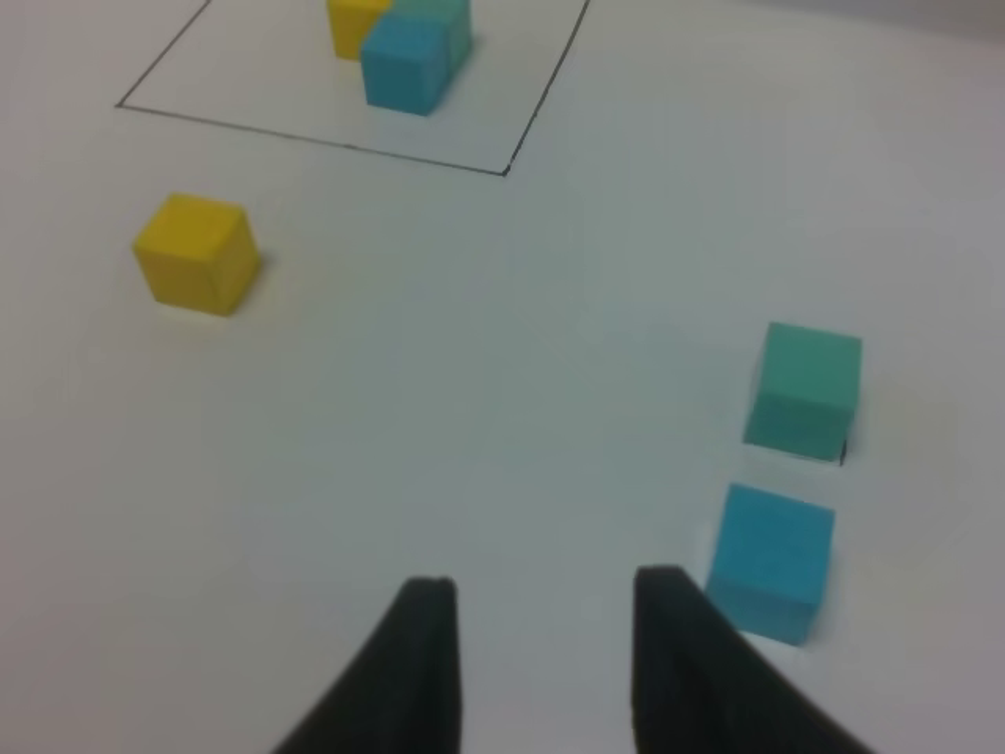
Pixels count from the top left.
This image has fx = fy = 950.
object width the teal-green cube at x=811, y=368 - 3.9 cm
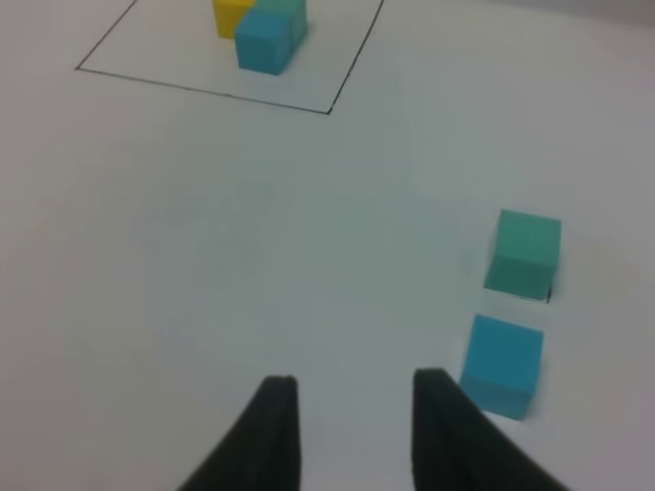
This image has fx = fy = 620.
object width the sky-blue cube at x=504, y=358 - 3.8 cm
